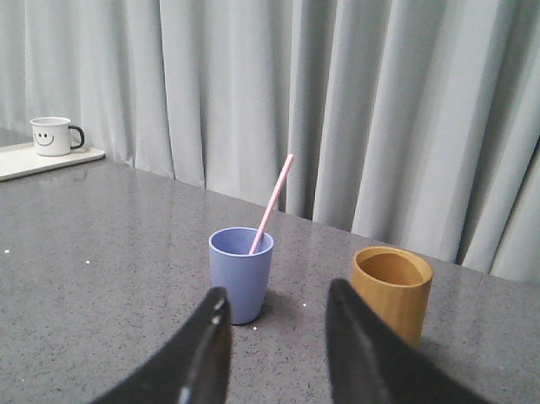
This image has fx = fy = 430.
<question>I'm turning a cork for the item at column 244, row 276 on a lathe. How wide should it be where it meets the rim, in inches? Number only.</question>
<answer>2.9</answer>
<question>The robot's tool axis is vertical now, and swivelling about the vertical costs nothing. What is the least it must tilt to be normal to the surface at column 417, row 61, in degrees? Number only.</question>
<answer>90</answer>
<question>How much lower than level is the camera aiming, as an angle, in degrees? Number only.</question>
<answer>21</answer>
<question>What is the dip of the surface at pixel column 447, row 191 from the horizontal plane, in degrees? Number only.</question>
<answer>88</answer>
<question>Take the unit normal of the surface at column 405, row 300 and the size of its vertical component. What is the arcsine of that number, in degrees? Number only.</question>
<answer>3</answer>
